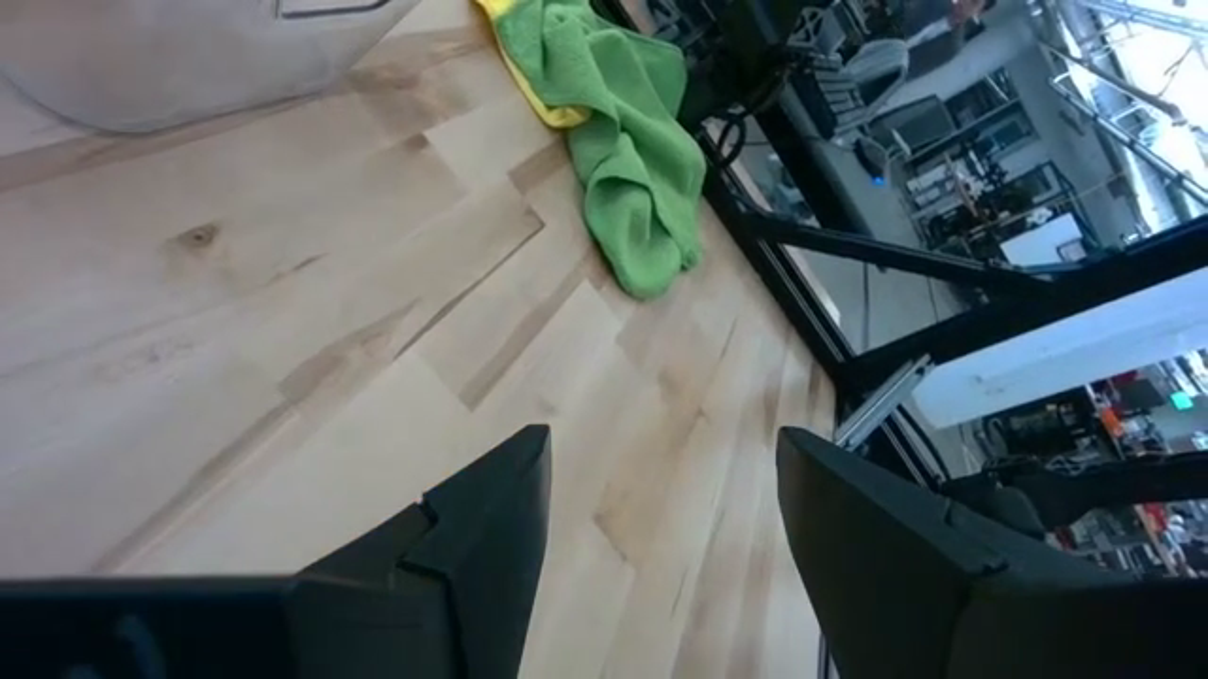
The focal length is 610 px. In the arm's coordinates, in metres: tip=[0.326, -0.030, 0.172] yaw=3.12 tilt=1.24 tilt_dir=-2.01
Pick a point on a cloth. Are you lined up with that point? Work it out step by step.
Cloth: at (593, 66)
Going straight down, the gripper lands at: (242, 622)
Offset right in the image ≈ 0.080 m
Offset up in the image ≈ 0.405 m
Image right, in the arm's axes = (cos(yaw), sin(yaw)) = (cos(3.12), sin(3.12)) = (-1.000, 0.022)
Image up, in the arm's axes = (-sin(yaw), cos(yaw)) = (-0.022, -1.000)
Move = offset right × image right + offset up × image up = 0.080 × (-1.000, 0.022) + 0.405 × (-0.022, -1.000) = (-0.089, -0.403) m
Target = tip + move = (0.326, -0.030) + (-0.089, -0.403) = (0.237, -0.433) m
Length of the move = √((-0.089)² + (-0.403)²) = 0.413 m
Lined up (within 0.02 m)? 0.413 ≥ 0.02, so no
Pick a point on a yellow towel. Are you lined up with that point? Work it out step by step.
Yellow towel: at (563, 115)
Going straight down, the gripper lands at: (242, 622)
Offset right in the image ≈ 0.083 m
Offset up in the image ≈ 0.373 m
Image right, in the arm's axes = (cos(yaw), sin(yaw)) = (cos(3.12), sin(3.12)) = (-1.000, 0.022)
Image up, in the arm's axes = (-sin(yaw), cos(yaw)) = (-0.022, -1.000)
Move = offset right × image right + offset up × image up = 0.083 × (-1.000, 0.022) + 0.373 × (-0.022, -1.000) = (-0.091, -0.371) m
Target = tip + move = (0.326, -0.030) + (-0.091, -0.371) = (0.235, -0.401) m
Length of the move = √((-0.091)² + (-0.371)²) = 0.382 m
Lined up (within 0.02 m)? 0.382 ≥ 0.02, so no
